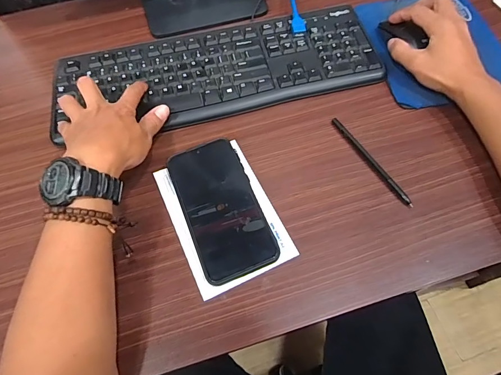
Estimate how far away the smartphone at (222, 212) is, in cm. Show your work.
Edges: (196, 148), (247, 275)
Actual size across the view ≈ 15.1 cm
Size in pixels = √((247 - 196)² + (275 - 148)²) = 137 px
Focal length ≈ 340 px
Depth = focal length · actual size / size in pixels = 340 · 15.1 / 137 = 37.5 cm
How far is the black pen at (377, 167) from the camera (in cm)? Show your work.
Edges: (332, 119), (412, 207)
Actual size across the view ≈ 13.9 cm
Size in pixels = √((412 - 332)² + (207 - 119)²) = 119 px
Depth = focal length · actual size / size in pixels = 340 · 13.9 / 119 = 39.7 cm
